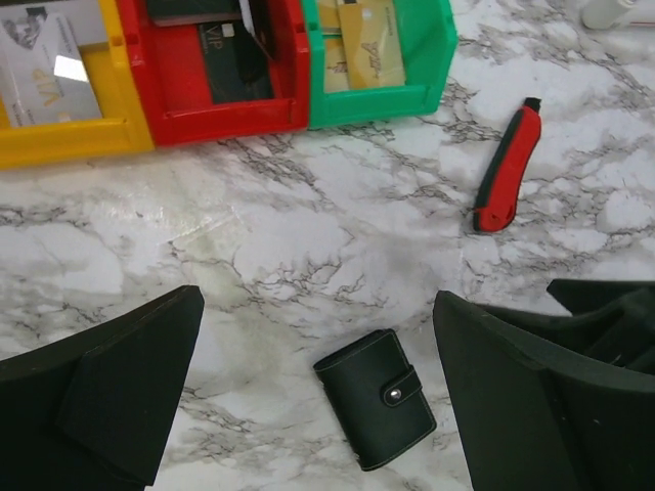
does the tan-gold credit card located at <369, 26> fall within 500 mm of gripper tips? yes
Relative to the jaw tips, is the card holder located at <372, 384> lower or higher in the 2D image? The card holder located at <372, 384> is lower in the 2D image.
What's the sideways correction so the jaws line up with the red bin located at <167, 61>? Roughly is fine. Compared with the fingertips, the red bin located at <167, 61> sits off to the side by 130 mm left.
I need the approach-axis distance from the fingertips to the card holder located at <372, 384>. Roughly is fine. To be level with the card holder, the gripper must still advance 52 mm.
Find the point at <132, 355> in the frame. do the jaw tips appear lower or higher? The jaw tips are higher in the frame.
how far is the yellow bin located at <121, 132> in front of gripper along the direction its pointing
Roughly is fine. The forward offset of the yellow bin located at <121, 132> from the gripper's fingertips along the approach axis is 170 mm.
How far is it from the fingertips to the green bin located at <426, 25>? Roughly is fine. The gap between the jaw tips and the green bin located at <426, 25> is about 292 mm.
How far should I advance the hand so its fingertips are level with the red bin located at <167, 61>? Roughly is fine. Moving straight along its axis, the tool tip reaches the level of the red bin located at <167, 61> after 253 mm.
